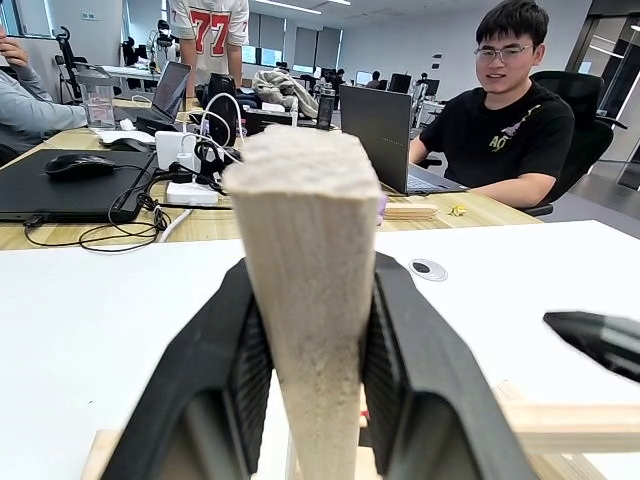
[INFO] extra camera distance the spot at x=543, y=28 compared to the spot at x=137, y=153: 6.4 in.
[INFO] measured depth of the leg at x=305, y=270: 2.3 in.
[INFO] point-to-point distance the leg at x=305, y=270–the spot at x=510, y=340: 14.4 in.
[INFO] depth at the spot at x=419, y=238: 20.4 in.
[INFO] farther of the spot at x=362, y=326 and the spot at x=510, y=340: The spot at x=510, y=340.
